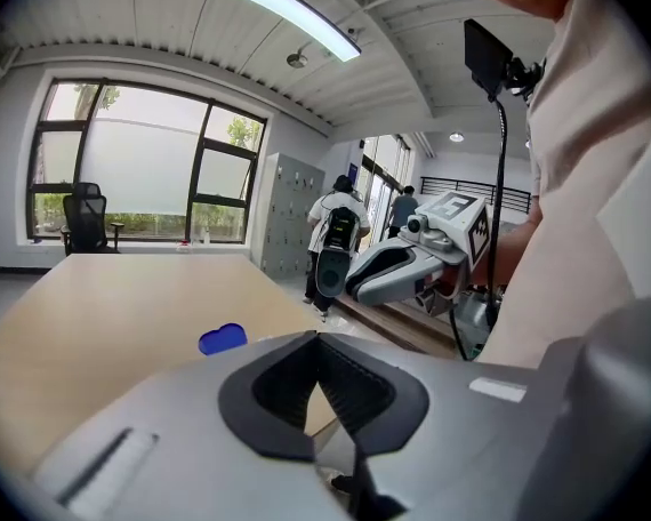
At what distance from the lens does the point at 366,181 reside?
4.731 metres

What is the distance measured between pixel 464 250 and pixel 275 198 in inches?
98.83

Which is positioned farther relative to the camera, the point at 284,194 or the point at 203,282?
the point at 284,194

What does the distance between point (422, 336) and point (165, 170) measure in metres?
4.040

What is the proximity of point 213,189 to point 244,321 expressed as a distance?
2.763 m

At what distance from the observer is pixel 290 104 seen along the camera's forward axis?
7.323 ft

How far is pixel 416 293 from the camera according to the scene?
17.6cm

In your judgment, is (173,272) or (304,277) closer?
(173,272)

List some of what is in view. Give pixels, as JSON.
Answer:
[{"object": "office chair", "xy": [89, 217]}]

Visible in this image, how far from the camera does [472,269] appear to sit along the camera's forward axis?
17.4 cm

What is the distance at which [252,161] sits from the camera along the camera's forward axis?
2.566 meters

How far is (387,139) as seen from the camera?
4796 mm

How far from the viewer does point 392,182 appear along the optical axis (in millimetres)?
5590

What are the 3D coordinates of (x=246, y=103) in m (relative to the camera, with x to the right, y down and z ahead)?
(-1.211, -2.441, 1.903)

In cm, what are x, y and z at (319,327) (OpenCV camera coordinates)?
(-1.9, 21.6, 53.8)

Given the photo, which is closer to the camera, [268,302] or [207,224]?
[268,302]

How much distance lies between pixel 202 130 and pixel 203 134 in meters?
0.058

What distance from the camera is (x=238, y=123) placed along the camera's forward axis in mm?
2169
